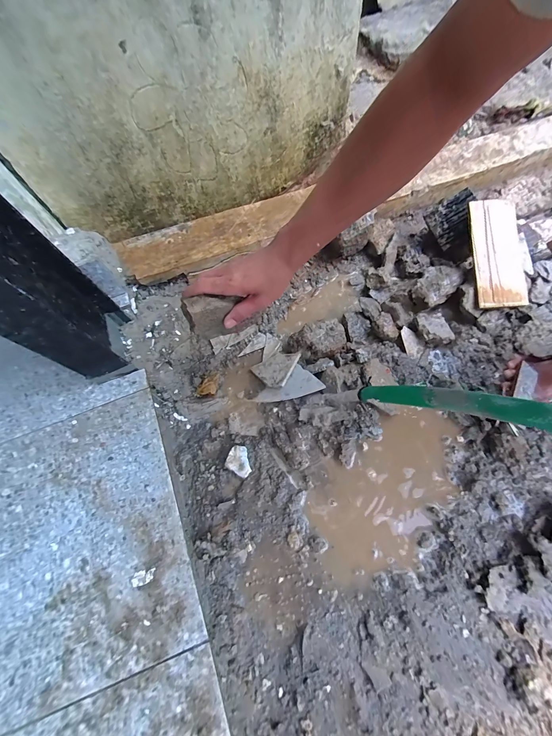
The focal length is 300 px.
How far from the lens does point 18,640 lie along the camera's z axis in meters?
0.42

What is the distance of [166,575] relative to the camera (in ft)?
1.45

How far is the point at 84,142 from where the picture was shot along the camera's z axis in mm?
557

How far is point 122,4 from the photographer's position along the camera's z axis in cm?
43.7

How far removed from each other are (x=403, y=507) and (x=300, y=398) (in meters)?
0.26

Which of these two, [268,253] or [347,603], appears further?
[347,603]

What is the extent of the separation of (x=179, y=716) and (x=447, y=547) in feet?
1.44

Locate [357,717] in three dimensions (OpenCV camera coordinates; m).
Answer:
(0.109, 0.468, 0.397)

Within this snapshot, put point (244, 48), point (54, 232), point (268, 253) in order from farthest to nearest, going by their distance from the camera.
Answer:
point (54, 232) > point (244, 48) > point (268, 253)

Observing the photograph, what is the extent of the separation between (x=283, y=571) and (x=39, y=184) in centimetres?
85.3

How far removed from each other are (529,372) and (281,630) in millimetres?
621

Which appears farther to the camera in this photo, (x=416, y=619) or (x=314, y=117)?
(x=314, y=117)

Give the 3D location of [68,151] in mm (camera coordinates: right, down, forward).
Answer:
(-394, -411, 561)

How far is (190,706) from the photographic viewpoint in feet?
1.25

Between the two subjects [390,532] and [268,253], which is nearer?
[268,253]

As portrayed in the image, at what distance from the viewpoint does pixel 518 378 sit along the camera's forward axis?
0.56 metres

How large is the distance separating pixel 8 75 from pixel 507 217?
0.92m

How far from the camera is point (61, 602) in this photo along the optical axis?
436 millimetres

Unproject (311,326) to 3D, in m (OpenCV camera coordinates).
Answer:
(0.075, -0.087, 0.622)

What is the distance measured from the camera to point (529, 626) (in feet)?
1.39

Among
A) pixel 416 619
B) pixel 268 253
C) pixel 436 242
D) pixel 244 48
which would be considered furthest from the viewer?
pixel 436 242

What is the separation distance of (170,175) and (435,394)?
71.4 cm

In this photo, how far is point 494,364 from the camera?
22.70 inches
